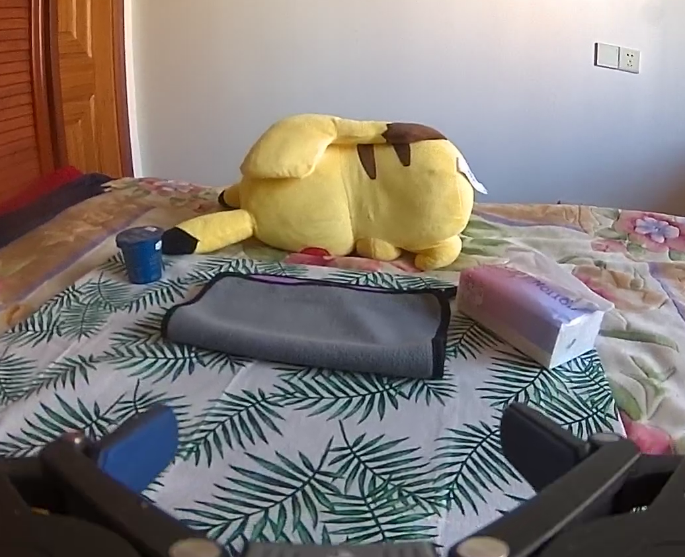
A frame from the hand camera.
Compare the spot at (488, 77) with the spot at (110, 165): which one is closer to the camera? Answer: the spot at (488, 77)
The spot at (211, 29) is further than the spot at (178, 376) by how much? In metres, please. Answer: 1.26 m
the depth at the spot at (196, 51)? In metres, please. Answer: 1.76 m
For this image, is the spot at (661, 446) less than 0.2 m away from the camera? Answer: no
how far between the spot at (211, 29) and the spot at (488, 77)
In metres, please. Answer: 1.07 m
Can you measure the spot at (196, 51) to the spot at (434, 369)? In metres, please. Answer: 1.79 m
